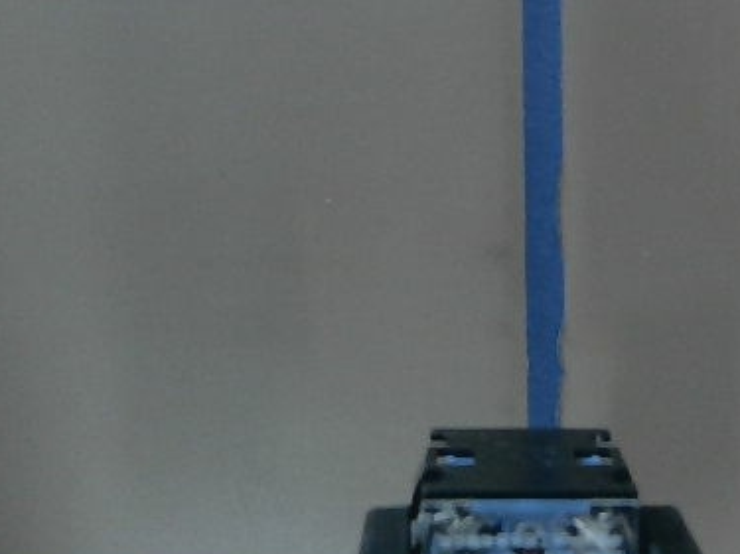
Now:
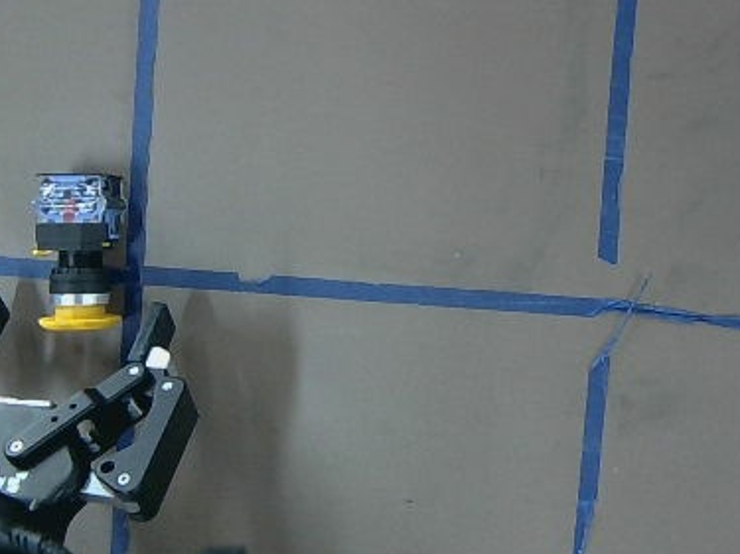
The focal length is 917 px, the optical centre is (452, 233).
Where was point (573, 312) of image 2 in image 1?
out of view
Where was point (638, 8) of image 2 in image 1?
out of view
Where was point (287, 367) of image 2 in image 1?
out of view
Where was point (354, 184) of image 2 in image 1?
out of view
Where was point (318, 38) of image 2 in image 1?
out of view
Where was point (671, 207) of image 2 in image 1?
out of view
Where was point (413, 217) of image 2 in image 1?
out of view
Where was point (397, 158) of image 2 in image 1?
out of view
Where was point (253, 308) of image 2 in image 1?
out of view
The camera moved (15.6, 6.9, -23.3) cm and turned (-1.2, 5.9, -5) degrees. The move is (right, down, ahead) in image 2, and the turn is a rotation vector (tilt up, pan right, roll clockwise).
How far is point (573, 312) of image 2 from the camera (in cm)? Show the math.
Same point in image 1: out of view, so can't triangulate
Estimated depth ~ 46.6 cm
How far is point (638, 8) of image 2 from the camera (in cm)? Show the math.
Same point in image 1: out of view, so can't triangulate
Estimated depth ~ 45.6 cm
